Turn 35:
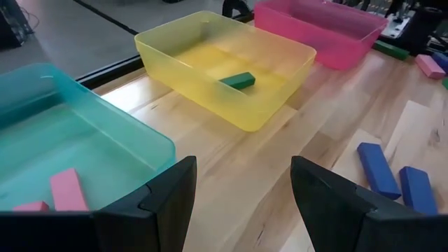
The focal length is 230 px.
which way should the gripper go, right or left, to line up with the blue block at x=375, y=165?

Right.

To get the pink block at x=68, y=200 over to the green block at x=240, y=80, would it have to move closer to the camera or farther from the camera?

Farther.

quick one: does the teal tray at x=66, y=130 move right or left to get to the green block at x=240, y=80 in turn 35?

Right.

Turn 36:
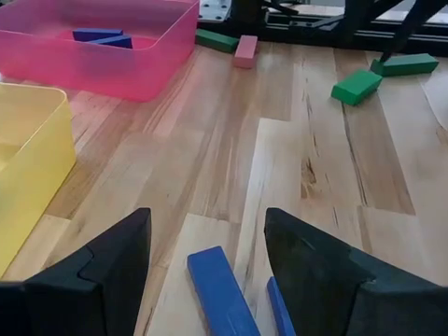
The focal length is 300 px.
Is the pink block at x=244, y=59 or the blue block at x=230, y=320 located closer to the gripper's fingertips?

The blue block.

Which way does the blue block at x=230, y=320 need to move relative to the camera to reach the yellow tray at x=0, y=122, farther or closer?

Farther.

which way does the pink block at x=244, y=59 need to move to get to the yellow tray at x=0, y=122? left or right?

Left.

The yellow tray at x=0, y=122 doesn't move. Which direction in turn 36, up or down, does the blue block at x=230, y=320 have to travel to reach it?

Up.

